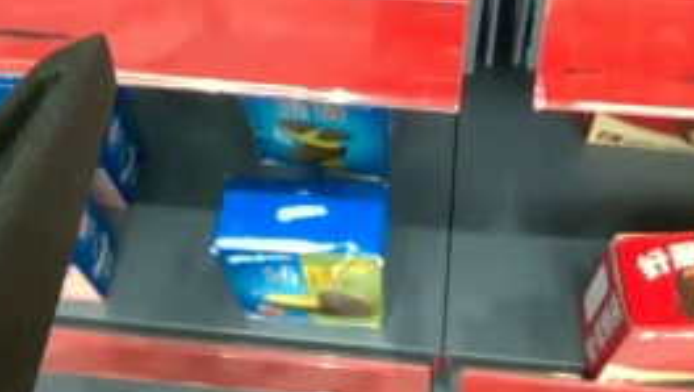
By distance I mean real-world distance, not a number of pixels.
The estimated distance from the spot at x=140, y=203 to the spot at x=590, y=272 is 32 cm.
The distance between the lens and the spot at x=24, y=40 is 25 cm.
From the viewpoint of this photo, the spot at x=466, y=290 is 59 cm away.
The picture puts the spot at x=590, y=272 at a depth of 59 cm.
